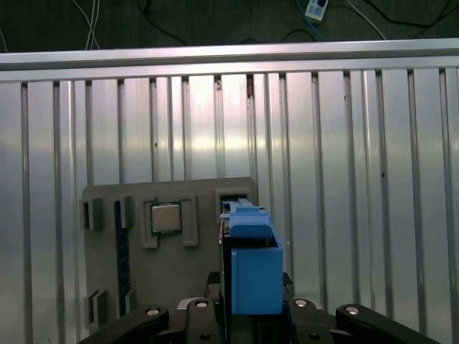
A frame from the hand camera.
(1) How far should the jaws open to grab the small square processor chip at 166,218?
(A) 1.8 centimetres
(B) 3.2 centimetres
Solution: (B) 3.2 centimetres
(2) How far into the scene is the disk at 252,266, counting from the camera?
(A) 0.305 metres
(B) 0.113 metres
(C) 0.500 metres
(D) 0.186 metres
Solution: (B) 0.113 metres
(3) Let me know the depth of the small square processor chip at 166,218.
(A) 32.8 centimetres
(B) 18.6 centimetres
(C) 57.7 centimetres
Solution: (A) 32.8 centimetres
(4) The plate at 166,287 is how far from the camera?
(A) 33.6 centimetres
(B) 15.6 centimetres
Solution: (A) 33.6 centimetres
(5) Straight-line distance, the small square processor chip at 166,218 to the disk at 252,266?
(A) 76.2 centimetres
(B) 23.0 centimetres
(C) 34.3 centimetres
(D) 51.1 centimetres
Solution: (B) 23.0 centimetres
